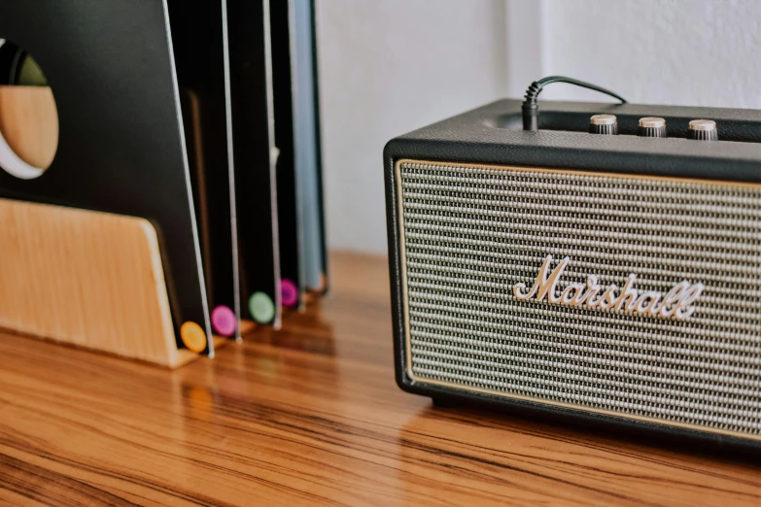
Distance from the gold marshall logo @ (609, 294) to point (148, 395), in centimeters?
34.3 cm.

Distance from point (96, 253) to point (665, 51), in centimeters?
44.5 cm.

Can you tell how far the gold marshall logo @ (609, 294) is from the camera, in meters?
0.784 m.

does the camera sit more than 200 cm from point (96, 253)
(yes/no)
No.

